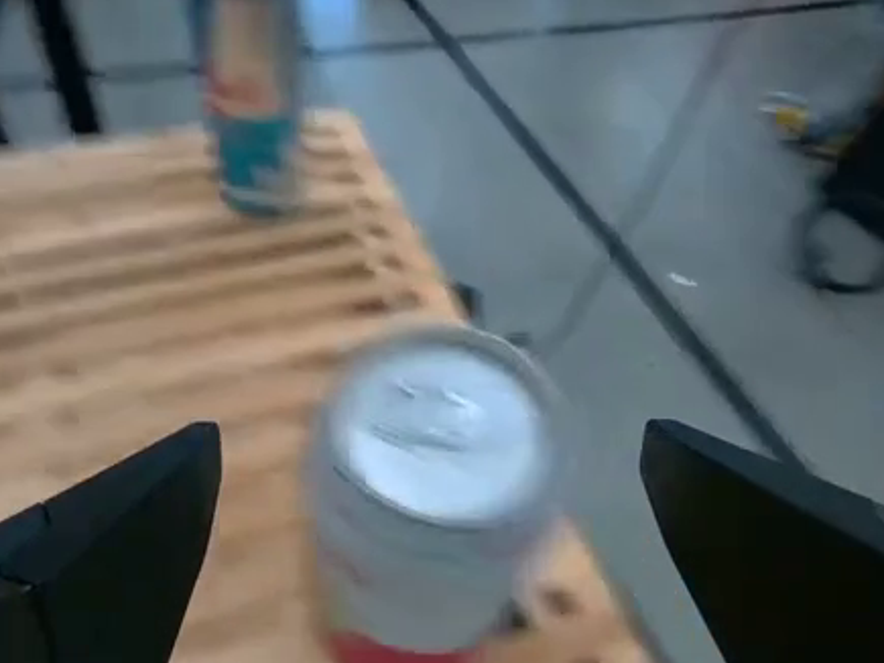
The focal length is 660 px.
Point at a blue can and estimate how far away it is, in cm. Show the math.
Position in the image: (248, 31)
Edge pixels: (206, 88), (300, 87)
Size in the image = √((300 − 206)² + (88 − 87)²) = 94 px
Actual size ≈ 4.6 cm
Depth = focal length × actual size / size in the image = 660 × 4.6 / 94 = 32.3 cm
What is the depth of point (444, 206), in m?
1.996
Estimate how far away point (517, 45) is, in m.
2.709
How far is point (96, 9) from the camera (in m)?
2.648
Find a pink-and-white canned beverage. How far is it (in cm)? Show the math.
Position in the image: (433, 458)
Edge pixels: (311, 502), (551, 518)
Size in the image = √((551 − 311)² + (518 − 502)²) = 241 px
Actual size ≈ 5.5 cm
Depth = focal length × actual size / size in the image = 660 × 5.5 / 241 = 15.1 cm
